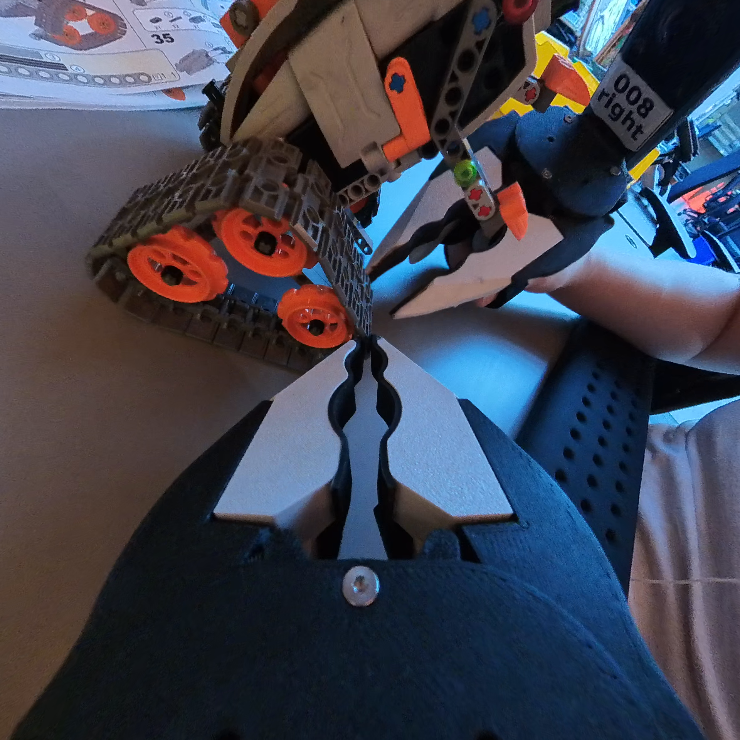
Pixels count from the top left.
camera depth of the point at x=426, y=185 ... 6.6 in
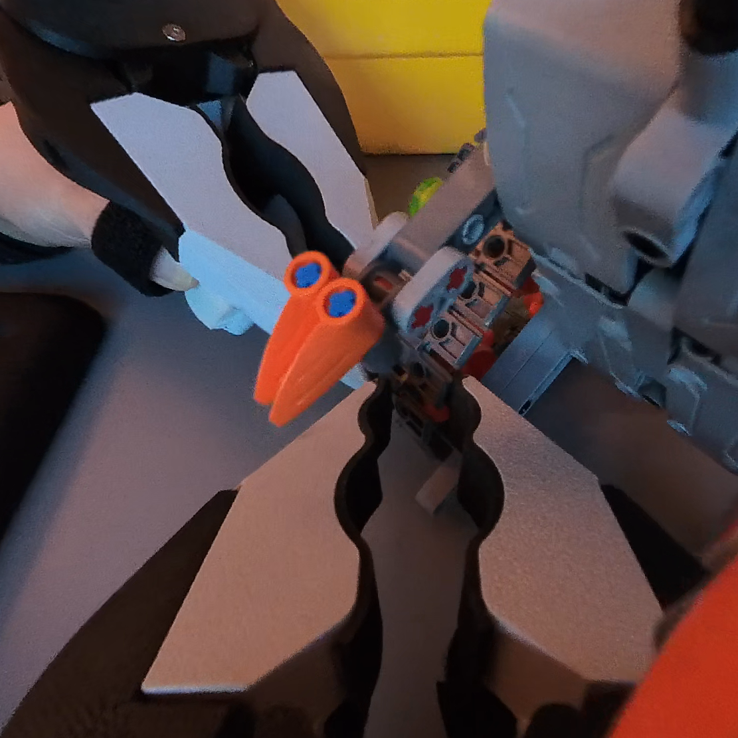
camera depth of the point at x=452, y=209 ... 4.5 in
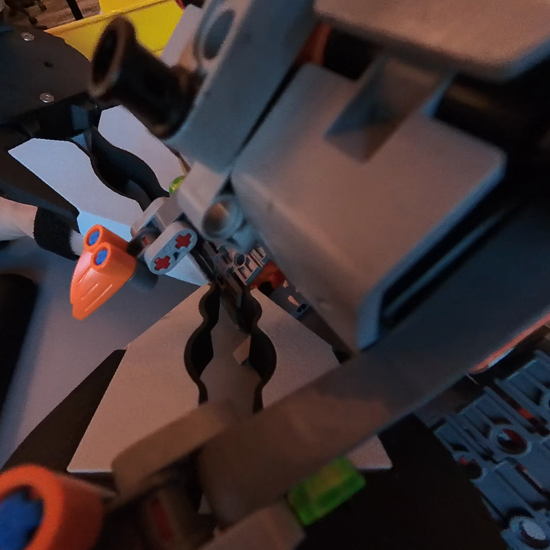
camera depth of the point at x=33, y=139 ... 5.5 in
